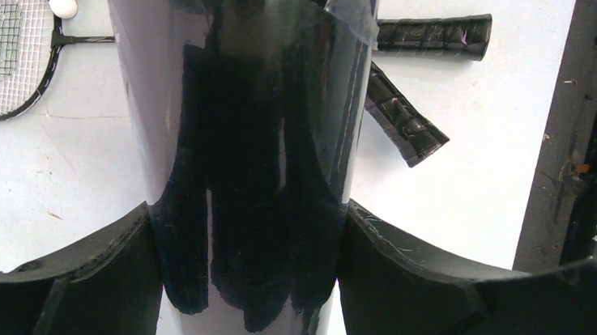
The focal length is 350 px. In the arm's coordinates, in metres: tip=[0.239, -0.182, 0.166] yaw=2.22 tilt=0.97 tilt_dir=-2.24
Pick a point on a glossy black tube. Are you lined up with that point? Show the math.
Glossy black tube: at (245, 50)
Spot straight below the gripper: (318, 184)
Error right in the picture ≈ 0.028 m, after correcting for the viewing angle (in raw pixels, the point is left of the landing spot)
Error up in the picture ≈ 0.037 m
Picture right, in the arm's axes = (cos(yaw), sin(yaw)) = (cos(2.22), sin(2.22)) = (-0.605, 0.797)
Picture up, in the arm's axes = (-sin(yaw), cos(yaw)) = (-0.797, -0.605)
Move = error right · picture right + error up · picture up = 0.028 · (-0.605, 0.797) + 0.037 · (-0.797, -0.605) = (-0.046, 0.000) m
Goal = tip + move = (0.239, -0.182) + (-0.046, 0.000) = (0.193, -0.182) m
Distance to move = √((-0.046)² + 0.000²) = 0.046 m
Lined up (within 0.02 m)? 0.046 ≥ 0.02, so no
